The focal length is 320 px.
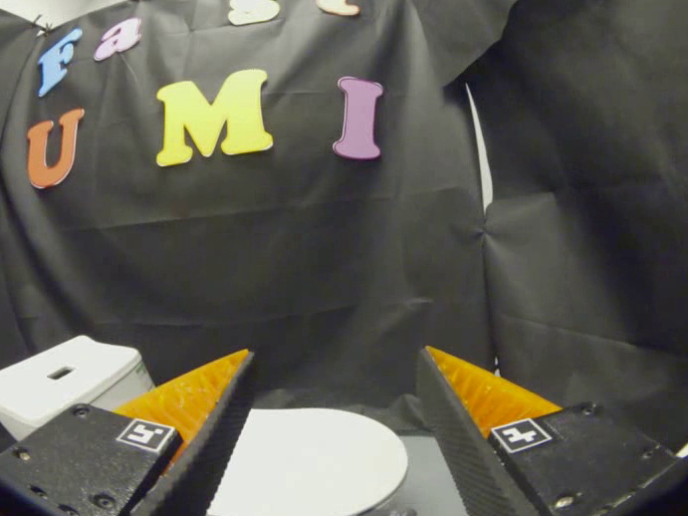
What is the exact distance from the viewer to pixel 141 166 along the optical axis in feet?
2.887

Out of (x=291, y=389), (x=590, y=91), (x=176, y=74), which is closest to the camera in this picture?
(x=590, y=91)

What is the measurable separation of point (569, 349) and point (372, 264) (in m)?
0.669

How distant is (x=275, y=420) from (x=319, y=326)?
0.527 metres

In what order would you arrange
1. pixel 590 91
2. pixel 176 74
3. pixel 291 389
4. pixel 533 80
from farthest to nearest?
pixel 291 389 > pixel 176 74 > pixel 533 80 > pixel 590 91

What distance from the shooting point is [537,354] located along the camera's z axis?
720 mm

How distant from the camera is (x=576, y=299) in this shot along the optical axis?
58.2cm

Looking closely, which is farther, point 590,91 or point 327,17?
point 327,17

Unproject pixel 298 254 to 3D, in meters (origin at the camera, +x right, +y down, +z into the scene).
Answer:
(-0.144, -0.011, 1.006)

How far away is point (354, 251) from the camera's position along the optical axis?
102.4 centimetres

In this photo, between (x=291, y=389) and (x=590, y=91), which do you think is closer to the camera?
(x=590, y=91)

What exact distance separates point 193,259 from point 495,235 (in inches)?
37.18

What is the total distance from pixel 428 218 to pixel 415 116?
0.385 metres

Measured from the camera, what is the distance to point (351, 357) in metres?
1.098

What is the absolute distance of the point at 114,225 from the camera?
2.975ft

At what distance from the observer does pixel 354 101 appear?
2.986 ft

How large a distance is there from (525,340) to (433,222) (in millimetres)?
500

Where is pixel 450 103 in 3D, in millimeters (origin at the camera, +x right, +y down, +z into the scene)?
(333, -541, 842)

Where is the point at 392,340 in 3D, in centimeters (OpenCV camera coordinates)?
(16.8, 32.9, 107.5)

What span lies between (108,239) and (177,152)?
0.443m

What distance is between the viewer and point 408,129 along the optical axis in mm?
938

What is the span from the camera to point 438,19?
697 mm
